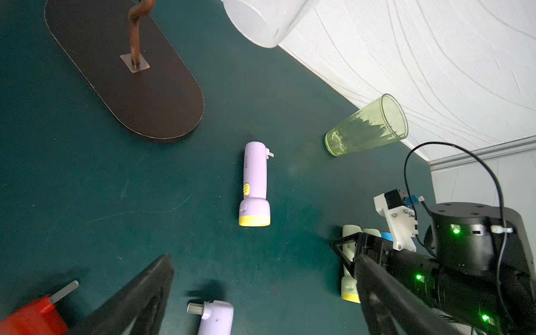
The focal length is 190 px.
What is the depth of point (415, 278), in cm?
23.3
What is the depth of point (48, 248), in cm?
18.2
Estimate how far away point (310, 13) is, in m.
0.378
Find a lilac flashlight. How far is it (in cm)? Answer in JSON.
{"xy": [254, 211], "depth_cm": 25.7}
